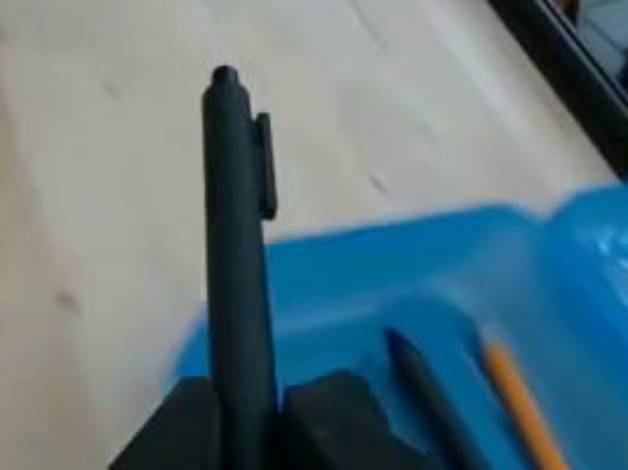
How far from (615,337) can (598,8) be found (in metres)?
3.312

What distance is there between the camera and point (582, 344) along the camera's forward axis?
0.248 m

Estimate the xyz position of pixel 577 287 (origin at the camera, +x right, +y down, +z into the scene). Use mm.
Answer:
(77, 17, 248)

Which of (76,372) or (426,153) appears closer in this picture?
(76,372)

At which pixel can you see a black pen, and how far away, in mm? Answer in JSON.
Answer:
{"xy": [234, 297], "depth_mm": 111}

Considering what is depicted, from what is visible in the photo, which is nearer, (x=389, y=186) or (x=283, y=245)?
(x=283, y=245)

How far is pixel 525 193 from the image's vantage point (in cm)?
34.2

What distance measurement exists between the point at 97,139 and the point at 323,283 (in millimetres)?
78

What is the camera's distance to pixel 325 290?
0.212 meters

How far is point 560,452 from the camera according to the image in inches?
9.30

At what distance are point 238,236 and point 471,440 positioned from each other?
12.2 centimetres

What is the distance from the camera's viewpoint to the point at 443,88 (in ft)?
1.184

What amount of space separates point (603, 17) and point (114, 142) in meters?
3.310

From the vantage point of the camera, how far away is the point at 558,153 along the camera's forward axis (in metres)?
0.380

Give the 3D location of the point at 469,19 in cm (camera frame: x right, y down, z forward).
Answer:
(7.7, -11.1, 42.4)

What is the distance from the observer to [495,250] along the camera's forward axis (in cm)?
25.2

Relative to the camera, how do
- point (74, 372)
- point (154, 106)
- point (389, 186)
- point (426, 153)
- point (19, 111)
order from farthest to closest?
point (426, 153)
point (389, 186)
point (154, 106)
point (19, 111)
point (74, 372)

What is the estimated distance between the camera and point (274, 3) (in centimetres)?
32.6
